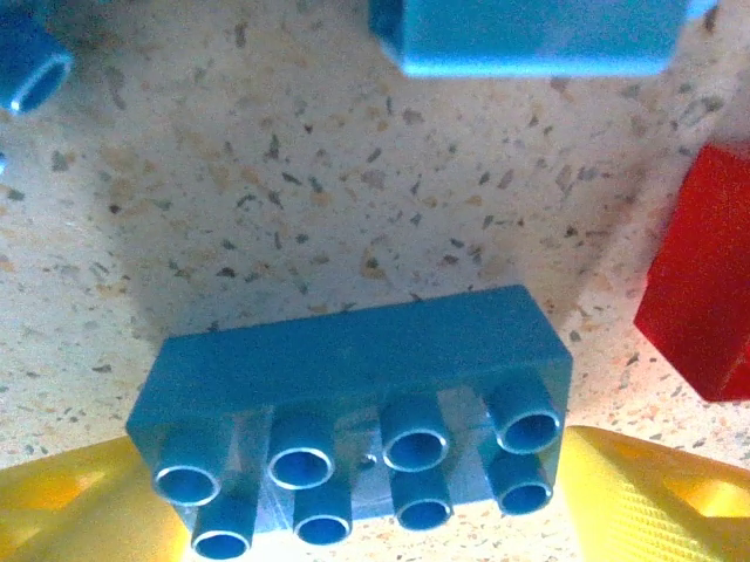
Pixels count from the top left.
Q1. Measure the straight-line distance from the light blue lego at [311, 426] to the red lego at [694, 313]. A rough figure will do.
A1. About 6 centimeters, straight-line.

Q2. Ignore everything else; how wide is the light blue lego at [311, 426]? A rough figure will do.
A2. Something like 4 centimeters.

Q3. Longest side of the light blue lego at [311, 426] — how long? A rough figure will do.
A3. Maybe 6 centimeters.

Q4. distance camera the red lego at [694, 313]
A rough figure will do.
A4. The red lego at [694, 313] sits about 7 centimeters away.

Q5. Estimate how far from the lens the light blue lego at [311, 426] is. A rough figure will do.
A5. 6 centimeters from the camera.

